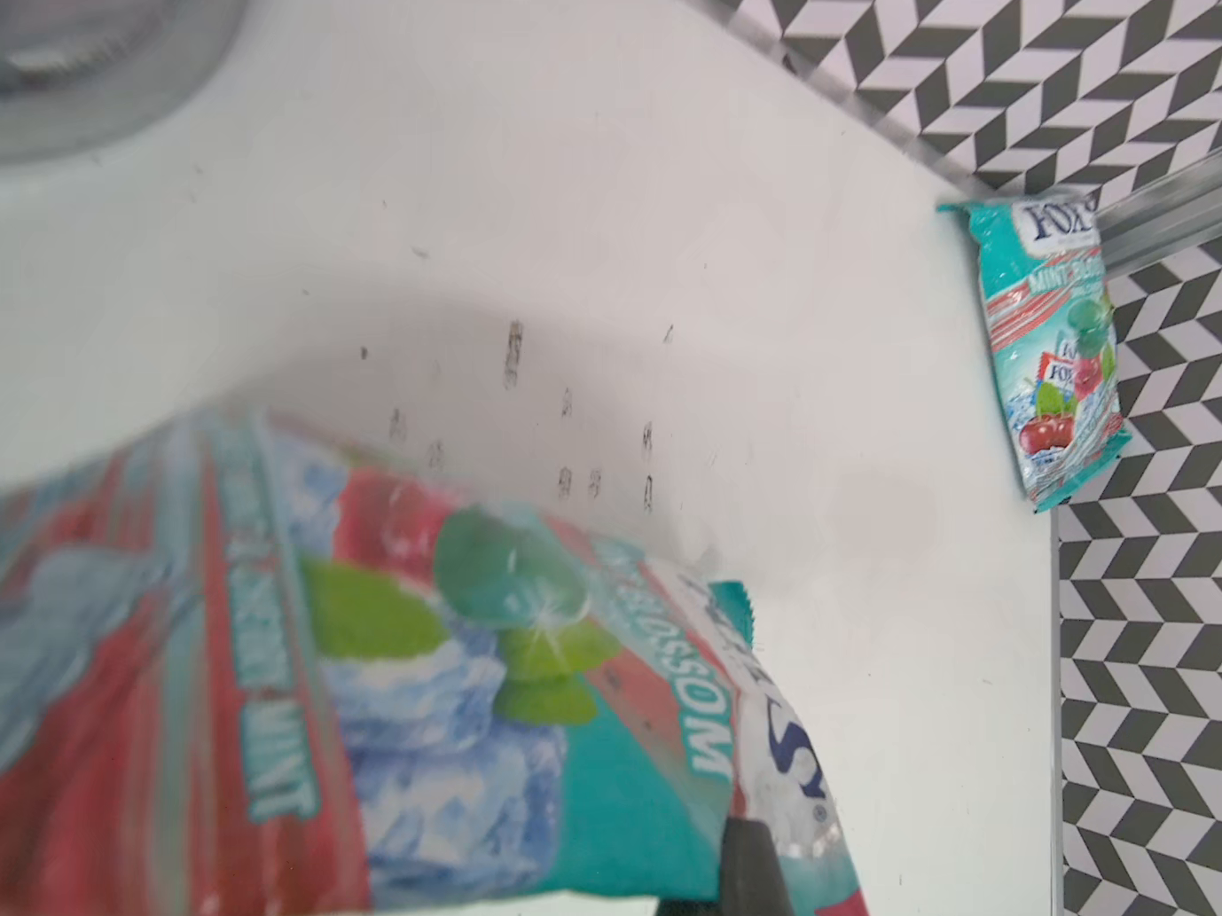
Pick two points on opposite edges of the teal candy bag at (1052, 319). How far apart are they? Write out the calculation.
Physical span ≈ 16.3 cm
Edges: (1017, 199), (1098, 471)
Apparent span = √((1098 − 1017)² + (471 − 199)²) = 284 px
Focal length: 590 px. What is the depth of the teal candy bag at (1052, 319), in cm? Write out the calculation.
Distance from the camera = focal length × physical span / apparent span = 590 × 16.3 / 284 = 33.9 cm
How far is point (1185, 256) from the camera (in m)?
0.396
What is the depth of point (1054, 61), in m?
0.310
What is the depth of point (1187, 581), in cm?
36.9
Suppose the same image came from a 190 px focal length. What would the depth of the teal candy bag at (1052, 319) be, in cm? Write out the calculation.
Distance from the camera = focal length × physical span / apparent span = 190 × 16.3 / 284 = 10.9 cm
